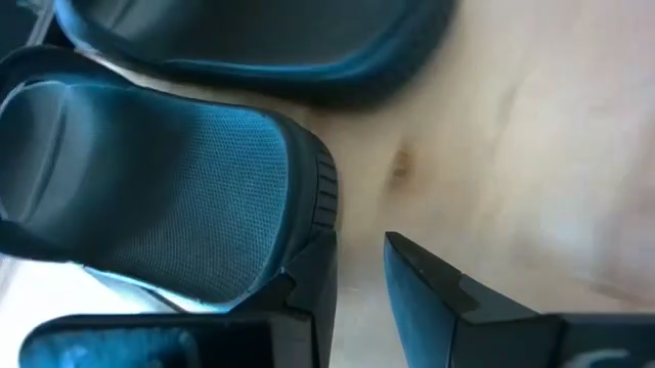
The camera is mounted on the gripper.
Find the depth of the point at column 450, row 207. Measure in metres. It's about 0.109 m away.
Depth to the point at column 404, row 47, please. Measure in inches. Looks like 4.6 in.
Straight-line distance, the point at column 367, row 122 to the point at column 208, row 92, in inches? Somewhere around 3.3 in.
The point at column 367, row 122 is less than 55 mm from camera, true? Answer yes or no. no
